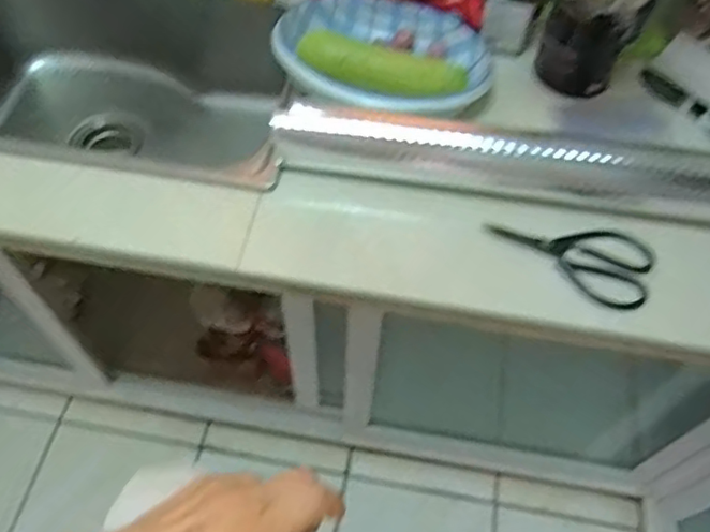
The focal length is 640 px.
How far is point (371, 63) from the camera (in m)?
0.75
